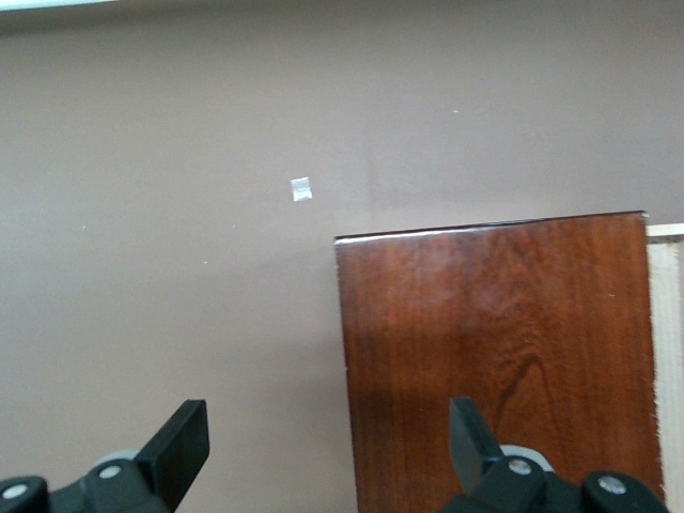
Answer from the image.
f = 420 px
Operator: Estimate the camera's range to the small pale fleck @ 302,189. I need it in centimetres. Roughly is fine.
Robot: 56cm
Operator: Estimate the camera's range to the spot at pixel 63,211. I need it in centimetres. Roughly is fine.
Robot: 58cm
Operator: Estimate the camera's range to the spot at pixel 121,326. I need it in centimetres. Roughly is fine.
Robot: 58cm
